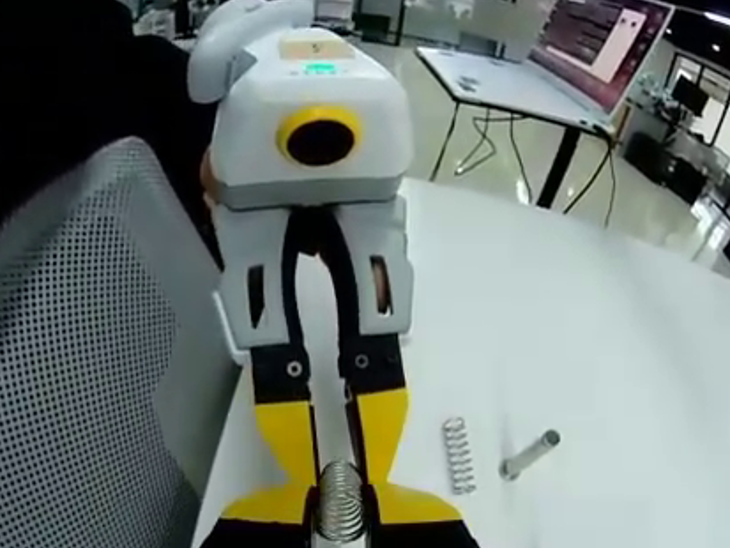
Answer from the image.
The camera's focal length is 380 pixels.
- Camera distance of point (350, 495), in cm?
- approx. 10.7 centimetres
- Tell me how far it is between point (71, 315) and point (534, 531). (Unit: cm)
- approx. 31.1 centimetres
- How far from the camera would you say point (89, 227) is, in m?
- approx. 0.160 metres
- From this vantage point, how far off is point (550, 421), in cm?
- approx. 25.7 centimetres
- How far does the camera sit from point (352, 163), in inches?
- approx. 5.3 inches
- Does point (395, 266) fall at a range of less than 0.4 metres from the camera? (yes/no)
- yes
